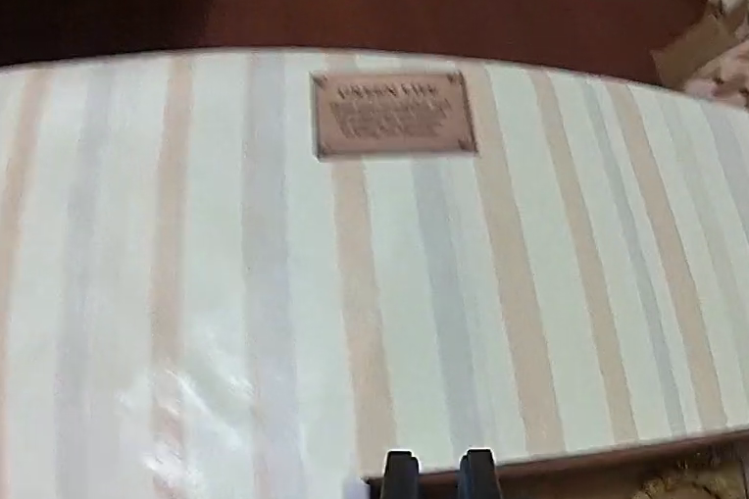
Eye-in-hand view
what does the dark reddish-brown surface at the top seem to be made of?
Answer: probably wood
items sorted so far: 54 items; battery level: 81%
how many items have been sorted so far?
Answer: 54 items have been sorted so far.
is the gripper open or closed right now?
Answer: it looks mostly closed, with just a small gap between the two dark fingertips.
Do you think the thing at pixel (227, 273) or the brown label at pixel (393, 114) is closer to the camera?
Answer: thing at pixel (227, 273)
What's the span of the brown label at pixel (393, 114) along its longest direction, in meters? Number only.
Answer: 0.075
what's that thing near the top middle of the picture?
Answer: it's a brownish rectangular label with a few lines of blurry text on it.
